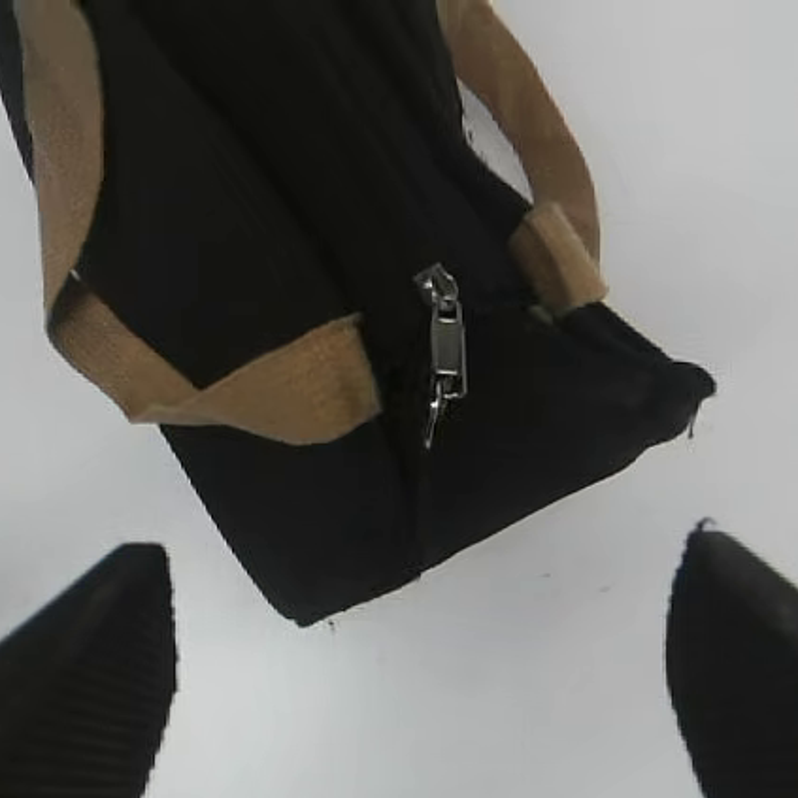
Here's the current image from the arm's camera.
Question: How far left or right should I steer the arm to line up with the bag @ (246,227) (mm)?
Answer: Left 45 millimetres

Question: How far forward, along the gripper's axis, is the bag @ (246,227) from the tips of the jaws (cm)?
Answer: 14.7 centimetres

